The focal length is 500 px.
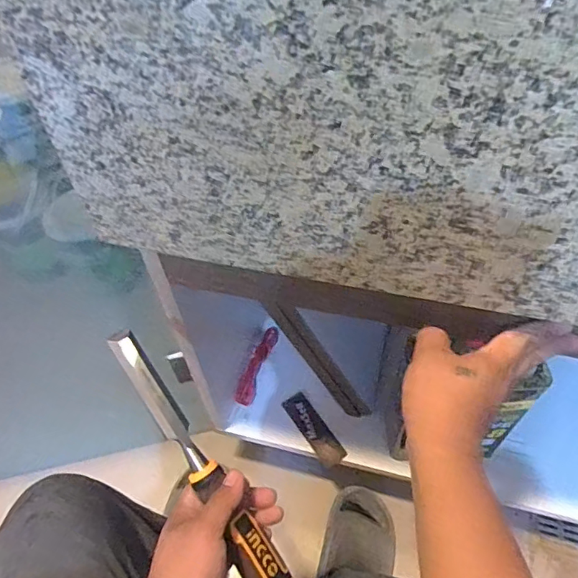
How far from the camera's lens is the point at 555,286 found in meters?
0.342

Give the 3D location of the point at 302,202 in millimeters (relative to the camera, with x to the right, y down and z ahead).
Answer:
(9, -60, 341)

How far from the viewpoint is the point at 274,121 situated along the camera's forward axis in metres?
0.296

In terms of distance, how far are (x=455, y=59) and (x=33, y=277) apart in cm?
125.6

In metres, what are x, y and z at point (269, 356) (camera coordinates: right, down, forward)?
(-0.036, 0.125, 0.917)

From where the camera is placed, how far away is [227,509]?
407 millimetres

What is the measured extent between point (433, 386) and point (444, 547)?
10.5 cm

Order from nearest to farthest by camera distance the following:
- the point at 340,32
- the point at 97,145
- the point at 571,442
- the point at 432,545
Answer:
the point at 340,32
the point at 432,545
the point at 97,145
the point at 571,442

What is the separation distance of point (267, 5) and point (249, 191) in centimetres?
12.7

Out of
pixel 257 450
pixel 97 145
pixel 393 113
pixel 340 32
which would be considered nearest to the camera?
pixel 340 32

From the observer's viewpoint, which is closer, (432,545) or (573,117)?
(573,117)

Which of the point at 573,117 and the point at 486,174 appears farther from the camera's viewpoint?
the point at 486,174

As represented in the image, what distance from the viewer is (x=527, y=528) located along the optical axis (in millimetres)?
887

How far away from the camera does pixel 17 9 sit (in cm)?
28.4

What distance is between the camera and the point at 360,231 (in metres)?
0.350

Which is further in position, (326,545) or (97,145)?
(326,545)

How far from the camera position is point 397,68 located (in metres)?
0.251

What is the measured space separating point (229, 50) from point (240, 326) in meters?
0.740

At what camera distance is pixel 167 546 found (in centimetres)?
38.4

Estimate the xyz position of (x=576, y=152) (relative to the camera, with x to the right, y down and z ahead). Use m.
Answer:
(0.152, -0.072, 0.261)

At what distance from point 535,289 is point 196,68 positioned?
268 mm

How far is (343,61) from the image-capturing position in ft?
0.838

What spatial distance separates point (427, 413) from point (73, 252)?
108.4cm
